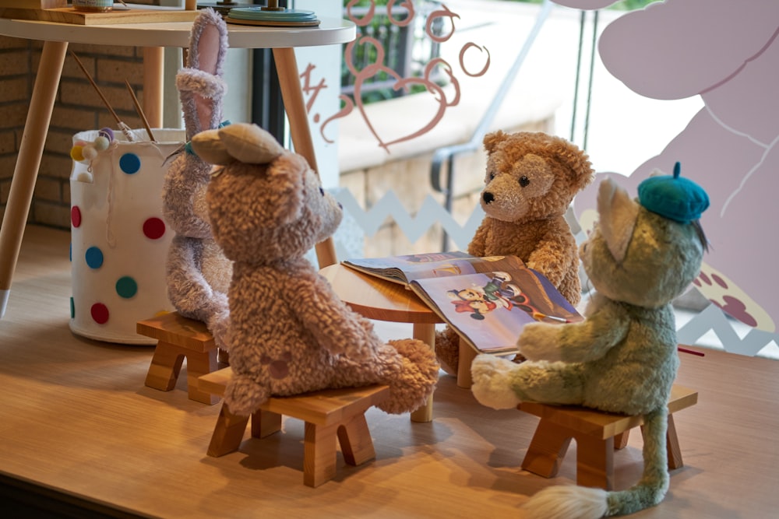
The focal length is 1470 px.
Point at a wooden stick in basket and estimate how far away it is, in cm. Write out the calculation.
Position in the image: (104, 100)
Edge pixels: (71, 50), (132, 140)
Span in pixels = √((132 − 71)² + (140 − 50)²) = 109 px
Real span ≈ 15.2 cm
Distance from the camera = focal length × real span ÷ span in pixels = 1470 × 15.2 ÷ 109 = 205.0 cm
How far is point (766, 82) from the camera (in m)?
2.093
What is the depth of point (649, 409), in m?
1.661
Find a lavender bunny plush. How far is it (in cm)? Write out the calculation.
Position in the image: (191, 184)
Edge pixels: (200, 11), (216, 345)
Span in pixels = √((216 − 200)² + (345 − 11)²) = 334 px
Real span ≈ 43.1 cm
Distance from the camera = focal length × real span ÷ span in pixels = 1470 × 43.1 ÷ 334 = 189.7 cm
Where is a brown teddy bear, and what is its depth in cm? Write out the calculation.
Position in the image: (290, 286)
Edge pixels: (216, 130), (384, 410)
Span in pixels = √((384 − 216)² + (410 − 130)²) = 327 px
Real span ≈ 36.8 cm
Distance from the camera = focal length × real span ÷ span in pixels = 1470 × 36.8 ÷ 327 = 165.4 cm
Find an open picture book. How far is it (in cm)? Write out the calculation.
Position in the image: (475, 294)
Edge pixels: (342, 261), (580, 320)
Span in pixels = √((580 − 342)² + (320 − 261)²) = 245 px
Real span ≈ 30.4 cm
Distance from the camera = focal length × real span ÷ span in pixels = 1470 × 30.4 ÷ 245 = 182.4 cm
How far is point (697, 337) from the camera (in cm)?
223.0
